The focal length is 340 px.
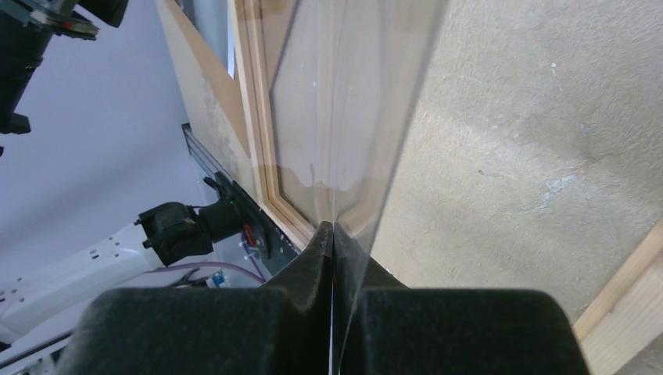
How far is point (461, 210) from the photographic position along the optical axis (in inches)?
7.76

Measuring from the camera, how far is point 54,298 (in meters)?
0.434

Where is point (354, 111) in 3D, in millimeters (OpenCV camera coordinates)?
(12, -57, 234)

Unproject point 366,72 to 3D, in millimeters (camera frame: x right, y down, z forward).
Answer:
(18, -75, 211)

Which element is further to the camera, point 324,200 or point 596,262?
point 324,200

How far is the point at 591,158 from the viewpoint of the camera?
0.133 m

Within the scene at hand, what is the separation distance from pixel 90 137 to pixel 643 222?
79.7 cm

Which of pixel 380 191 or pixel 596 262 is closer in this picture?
pixel 596 262

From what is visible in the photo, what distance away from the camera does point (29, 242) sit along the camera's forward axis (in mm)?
665

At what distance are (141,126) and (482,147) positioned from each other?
717 millimetres

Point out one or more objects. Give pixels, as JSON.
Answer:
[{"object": "clear pane", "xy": [352, 94]}]

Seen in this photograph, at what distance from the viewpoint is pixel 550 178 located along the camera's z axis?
0.486 ft

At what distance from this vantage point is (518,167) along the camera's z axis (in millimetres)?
159

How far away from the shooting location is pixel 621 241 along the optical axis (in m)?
0.135

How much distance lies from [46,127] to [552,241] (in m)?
0.772

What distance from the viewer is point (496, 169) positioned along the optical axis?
169 mm

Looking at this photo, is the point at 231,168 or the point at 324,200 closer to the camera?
the point at 324,200

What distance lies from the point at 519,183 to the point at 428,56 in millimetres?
80
